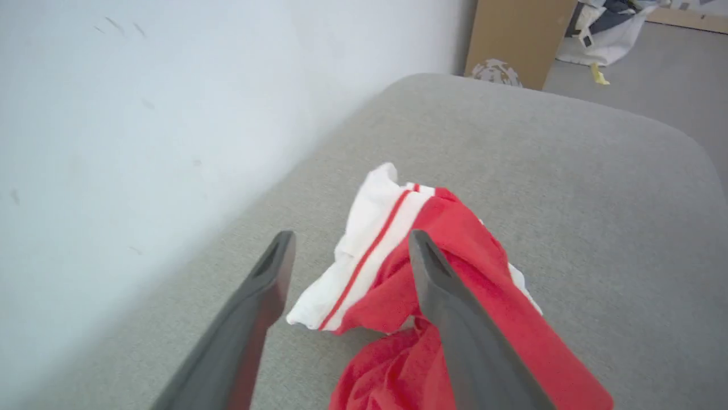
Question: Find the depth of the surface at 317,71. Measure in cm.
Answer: ~45.3cm

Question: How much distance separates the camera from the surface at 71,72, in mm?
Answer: ~232mm

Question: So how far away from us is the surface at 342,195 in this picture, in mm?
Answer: ~343mm

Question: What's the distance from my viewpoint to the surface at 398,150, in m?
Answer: ~0.388m

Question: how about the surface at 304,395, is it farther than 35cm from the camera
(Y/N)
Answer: N

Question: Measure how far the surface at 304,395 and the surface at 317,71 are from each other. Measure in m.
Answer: ~0.431m

